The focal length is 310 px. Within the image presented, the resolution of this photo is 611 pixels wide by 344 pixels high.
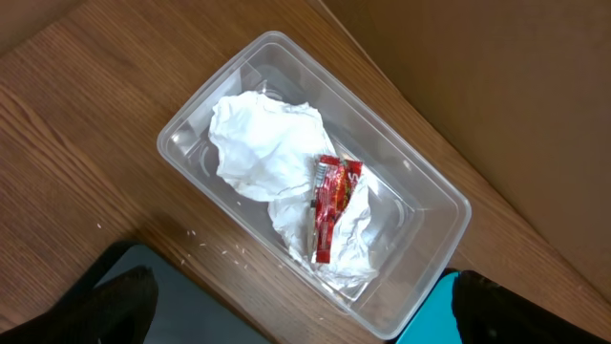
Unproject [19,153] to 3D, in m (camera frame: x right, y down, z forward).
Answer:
(-0.338, -0.023, 0.361)

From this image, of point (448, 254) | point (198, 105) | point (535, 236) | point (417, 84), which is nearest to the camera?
point (198, 105)

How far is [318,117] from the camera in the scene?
1.356 ft

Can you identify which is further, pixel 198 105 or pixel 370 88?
pixel 370 88

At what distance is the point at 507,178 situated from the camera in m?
0.466

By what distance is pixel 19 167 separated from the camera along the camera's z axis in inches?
14.14

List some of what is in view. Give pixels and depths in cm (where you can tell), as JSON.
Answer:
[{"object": "red wrapper", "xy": [328, 206], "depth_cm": 38.9}, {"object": "clear tub", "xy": [434, 243]}]

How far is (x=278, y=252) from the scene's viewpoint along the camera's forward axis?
0.381 metres

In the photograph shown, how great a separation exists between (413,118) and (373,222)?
17.8cm

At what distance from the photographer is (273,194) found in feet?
1.287

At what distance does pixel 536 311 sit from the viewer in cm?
6.7

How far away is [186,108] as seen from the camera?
0.303 m

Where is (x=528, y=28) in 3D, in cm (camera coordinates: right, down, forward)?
(22.2, -14.5, 30.7)

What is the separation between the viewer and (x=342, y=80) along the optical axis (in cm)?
47.2

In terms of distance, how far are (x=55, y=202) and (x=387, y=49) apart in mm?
477

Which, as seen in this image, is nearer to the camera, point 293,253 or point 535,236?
point 293,253

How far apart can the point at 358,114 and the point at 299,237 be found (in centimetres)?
16.6
